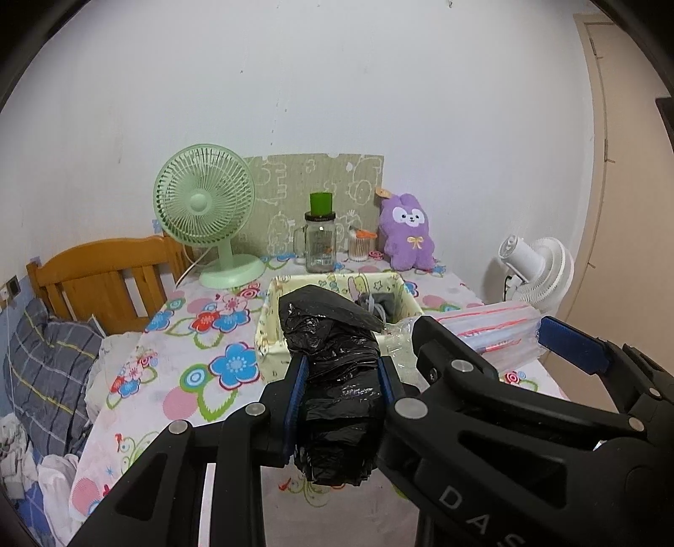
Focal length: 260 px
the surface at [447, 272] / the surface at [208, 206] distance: 0.579 m
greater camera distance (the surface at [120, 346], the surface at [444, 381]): the surface at [120, 346]
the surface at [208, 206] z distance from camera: 0.419 m
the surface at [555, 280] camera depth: 0.583 m
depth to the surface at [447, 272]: 0.635 m
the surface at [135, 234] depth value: 0.603 m
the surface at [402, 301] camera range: 0.355 m
